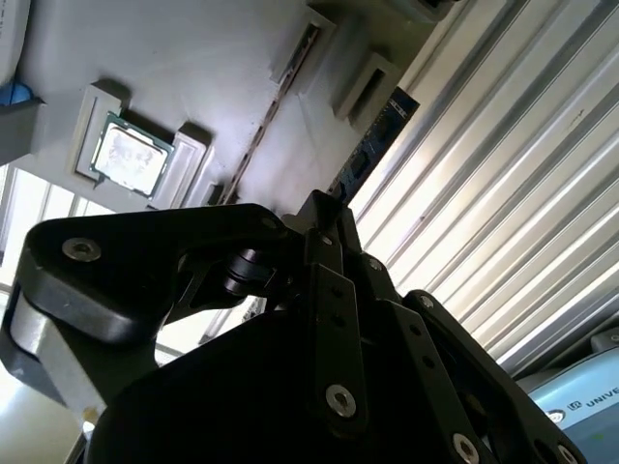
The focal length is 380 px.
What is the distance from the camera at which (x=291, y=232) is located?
119mm

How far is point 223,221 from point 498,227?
0.685ft

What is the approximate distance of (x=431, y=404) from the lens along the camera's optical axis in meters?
0.069

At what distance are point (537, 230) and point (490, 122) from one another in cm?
8.6

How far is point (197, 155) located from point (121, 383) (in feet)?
0.529

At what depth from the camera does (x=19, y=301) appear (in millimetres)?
70

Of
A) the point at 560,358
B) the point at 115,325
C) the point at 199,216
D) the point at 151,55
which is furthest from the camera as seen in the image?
the point at 560,358

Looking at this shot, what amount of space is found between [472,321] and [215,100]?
241 mm

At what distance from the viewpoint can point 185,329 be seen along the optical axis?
11.73 inches

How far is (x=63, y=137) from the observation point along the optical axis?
0.694 feet

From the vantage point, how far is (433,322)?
4.24 inches

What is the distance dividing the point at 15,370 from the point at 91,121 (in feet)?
0.518

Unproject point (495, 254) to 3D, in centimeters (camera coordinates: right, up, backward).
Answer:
(12.9, -1.6, -26.1)

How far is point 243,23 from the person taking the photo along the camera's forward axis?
0.184m

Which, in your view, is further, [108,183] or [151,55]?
[108,183]

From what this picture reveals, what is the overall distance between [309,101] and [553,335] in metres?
0.266

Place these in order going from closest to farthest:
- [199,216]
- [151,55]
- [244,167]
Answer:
[199,216]
[151,55]
[244,167]

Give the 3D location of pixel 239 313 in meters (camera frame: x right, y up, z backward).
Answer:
(-0.052, -0.063, -0.291)

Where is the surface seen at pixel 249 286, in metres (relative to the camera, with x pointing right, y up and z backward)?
(-0.017, -0.016, -0.110)

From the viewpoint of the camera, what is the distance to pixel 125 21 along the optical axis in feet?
0.601

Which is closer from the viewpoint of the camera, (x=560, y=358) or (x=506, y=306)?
(x=506, y=306)

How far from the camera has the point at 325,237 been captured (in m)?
0.123

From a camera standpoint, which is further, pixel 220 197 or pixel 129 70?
pixel 220 197
